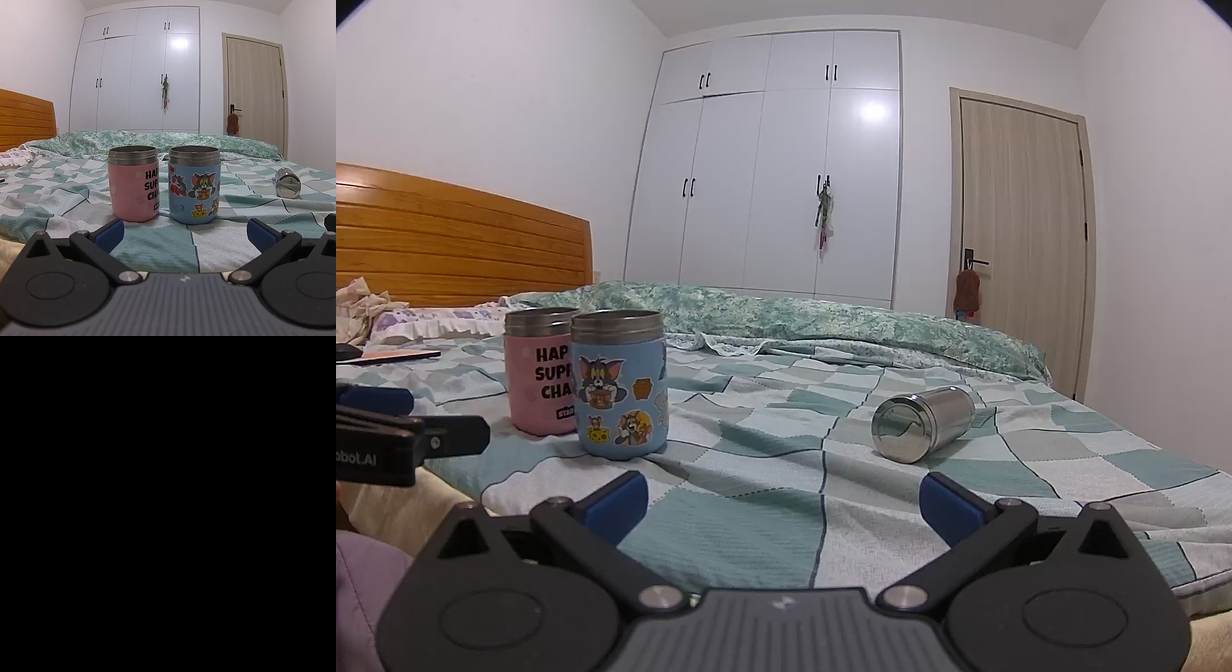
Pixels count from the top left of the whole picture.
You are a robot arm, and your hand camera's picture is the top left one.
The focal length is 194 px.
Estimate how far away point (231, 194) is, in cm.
46.0
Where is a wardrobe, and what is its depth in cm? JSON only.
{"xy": [138, 72], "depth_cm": 216.4}
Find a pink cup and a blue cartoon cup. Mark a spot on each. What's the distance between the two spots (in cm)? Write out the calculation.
Pink cup: pixel (134, 184), depth ≈ 27.6 cm
Blue cartoon cup: pixel (194, 184), depth ≈ 27.1 cm
Difference in the image plane ≈ 8.7 cm
Depth difference = 27.6 − 27.1 = 0.5 cm
Distance = √(difference in the image plane² + depth difference²) = √(8.7² + 0.5²) = 8.7 cm
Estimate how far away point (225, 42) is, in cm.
214.5
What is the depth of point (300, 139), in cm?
211.7
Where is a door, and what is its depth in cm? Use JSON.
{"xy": [255, 90], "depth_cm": 226.6}
